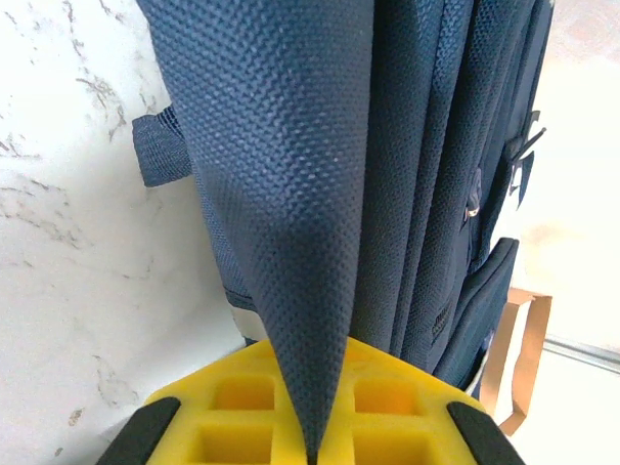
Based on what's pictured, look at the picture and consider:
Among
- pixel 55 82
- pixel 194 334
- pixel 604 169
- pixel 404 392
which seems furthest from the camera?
pixel 604 169

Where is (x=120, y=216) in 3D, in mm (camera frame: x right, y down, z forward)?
(-84, -7, 177)

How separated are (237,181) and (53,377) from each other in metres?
0.164

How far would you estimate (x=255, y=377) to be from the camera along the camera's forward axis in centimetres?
7.2

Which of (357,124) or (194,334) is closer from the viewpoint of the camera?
(357,124)

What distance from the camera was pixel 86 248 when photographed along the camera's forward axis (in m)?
0.168

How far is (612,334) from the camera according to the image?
0.703 meters

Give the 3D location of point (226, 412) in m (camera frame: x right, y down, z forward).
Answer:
(-0.013, 0.028, 0.062)

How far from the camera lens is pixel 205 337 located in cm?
22.3

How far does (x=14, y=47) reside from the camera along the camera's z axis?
0.456 feet

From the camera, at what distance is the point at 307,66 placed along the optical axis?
52mm

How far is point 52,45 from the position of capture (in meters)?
0.147

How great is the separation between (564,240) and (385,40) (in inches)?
25.08

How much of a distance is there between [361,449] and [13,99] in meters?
0.161

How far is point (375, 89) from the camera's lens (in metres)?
0.088

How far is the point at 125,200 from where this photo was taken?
177 millimetres

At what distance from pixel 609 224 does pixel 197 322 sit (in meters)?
0.562

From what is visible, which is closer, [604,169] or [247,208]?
[247,208]

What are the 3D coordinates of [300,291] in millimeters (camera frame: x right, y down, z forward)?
(-1, 9, 58)

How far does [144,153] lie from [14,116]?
0.151 feet

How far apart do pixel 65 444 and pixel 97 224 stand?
0.099 m

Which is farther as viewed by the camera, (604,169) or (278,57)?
(604,169)

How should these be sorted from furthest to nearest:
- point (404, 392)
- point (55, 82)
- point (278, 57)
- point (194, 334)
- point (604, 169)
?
point (604, 169) → point (194, 334) → point (55, 82) → point (404, 392) → point (278, 57)
